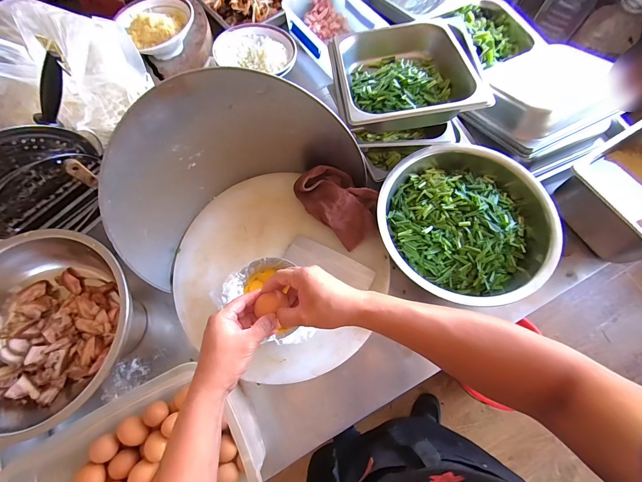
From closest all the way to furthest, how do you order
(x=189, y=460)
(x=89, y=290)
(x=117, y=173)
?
(x=189, y=460)
(x=117, y=173)
(x=89, y=290)

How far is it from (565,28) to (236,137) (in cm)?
220.0

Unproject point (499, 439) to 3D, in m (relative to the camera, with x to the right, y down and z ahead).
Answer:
(0.777, 0.864, 1.290)

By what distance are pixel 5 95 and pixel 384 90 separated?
0.80 meters

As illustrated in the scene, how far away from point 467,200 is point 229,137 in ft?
1.68

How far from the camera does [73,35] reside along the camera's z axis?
0.57 m

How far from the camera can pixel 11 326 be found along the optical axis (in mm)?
538

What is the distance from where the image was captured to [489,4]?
87.7 cm

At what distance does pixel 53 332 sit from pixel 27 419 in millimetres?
151

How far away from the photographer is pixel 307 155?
0.70 m

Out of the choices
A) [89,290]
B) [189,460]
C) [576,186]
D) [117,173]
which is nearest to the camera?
[189,460]

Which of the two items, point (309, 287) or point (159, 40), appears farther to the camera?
point (159, 40)

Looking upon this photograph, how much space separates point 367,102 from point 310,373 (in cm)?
57.9

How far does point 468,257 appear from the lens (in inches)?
23.86

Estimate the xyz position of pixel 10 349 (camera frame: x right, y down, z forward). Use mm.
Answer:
(-541, 188, 516)

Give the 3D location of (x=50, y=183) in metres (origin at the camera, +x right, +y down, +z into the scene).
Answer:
(-0.566, -0.121, 0.620)

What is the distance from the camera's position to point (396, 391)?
2.022 ft

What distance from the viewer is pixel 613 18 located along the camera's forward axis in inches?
55.78

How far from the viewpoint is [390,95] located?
0.61 meters

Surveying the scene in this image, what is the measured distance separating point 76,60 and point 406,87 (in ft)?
2.09

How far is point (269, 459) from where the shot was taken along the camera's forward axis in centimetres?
57.8

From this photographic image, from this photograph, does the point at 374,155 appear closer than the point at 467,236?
No

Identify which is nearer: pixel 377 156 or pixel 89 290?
pixel 89 290
